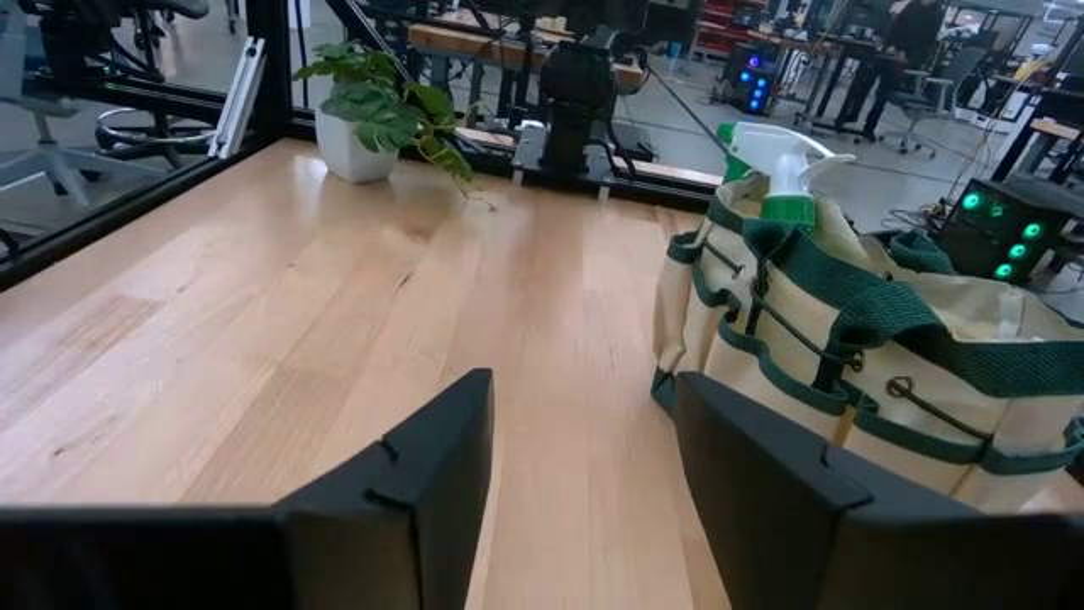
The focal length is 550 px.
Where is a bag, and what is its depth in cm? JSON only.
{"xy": [912, 358], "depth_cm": 20.6}
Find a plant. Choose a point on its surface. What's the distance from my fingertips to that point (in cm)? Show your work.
Where the fingertips would meet: at (594, 395), depth ≈ 10.9 cm
Plant: at (409, 117), depth ≈ 52.6 cm
Forward = object depth - fingertip depth = 52.6 - 10.9 = 41.7 cm
Right of the fingertips ≈ -13.7 cm
Down from the fingertips ≈ -19.6 cm
Straight-line distance = √(forward² + right² + down²) = √(41.7² + (-13.7)² + (-19.6)²) = 48.1 cm
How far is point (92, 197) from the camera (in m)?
2.046
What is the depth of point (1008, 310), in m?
0.225
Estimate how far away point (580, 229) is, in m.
0.578
